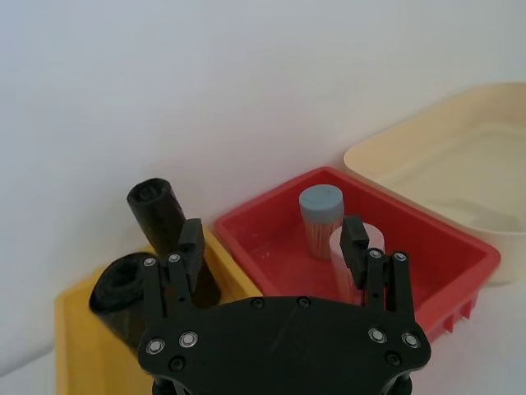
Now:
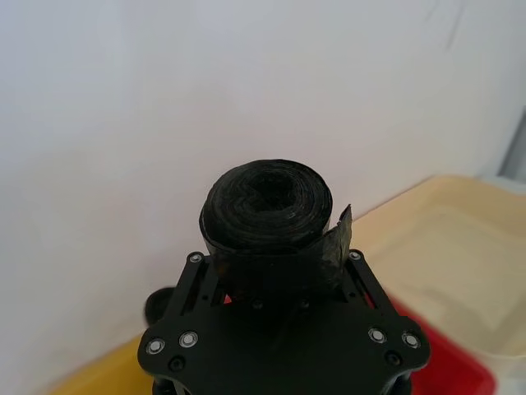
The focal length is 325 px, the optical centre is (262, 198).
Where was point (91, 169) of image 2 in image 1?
[72, 76]
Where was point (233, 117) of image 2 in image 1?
[194, 23]
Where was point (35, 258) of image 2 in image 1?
[46, 160]
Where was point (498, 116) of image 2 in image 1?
out of view
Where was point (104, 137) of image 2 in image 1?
[76, 45]
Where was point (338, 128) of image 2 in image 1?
[319, 34]
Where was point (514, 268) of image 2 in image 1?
out of view
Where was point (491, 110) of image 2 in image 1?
out of view
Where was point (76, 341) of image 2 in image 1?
[96, 243]
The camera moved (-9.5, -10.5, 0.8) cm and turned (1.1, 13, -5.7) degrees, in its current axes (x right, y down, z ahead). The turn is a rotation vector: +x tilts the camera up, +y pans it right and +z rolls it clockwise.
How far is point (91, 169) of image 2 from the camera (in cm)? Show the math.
Same point in image 1: (72, 76)
Lens distortion: small
With the camera's turn undone = (72, 76) rotated by (-1.1, -13, 5.7) degrees = (-25, 37)
Disparity in y = 37 − 169 = -132 px
Pixels from centre = 37 − 198 = -161 px
Depth = (focal length × move down − pixels from centre × move ahead) / disparity = (325 × (-10.5) − (-161) × 0.8) / (-132) = (-3412.5 − (-128.8)) / (-132) = -3283.7 / (-132) = 24.9 cm
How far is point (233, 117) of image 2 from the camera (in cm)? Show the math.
Same point in image 1: (194, 23)
Lens distortion: small
With the camera's turn undone = (194, 23) rotated by (-1.1, -13, 5.7) degrees = (132, 9)
Disparity in y = 9 − 117 = -108 px
Pixels from centre = 9 − 198 = -189 px
Depth = (focal length × move down − pixels from centre × move ahead) / disparity = (325 × (-10.5) − (-189) × 0.8) / (-108) = (-3412.5 − (-151.2)) / (-108) = -3261.3 / (-108) = 30.2 cm
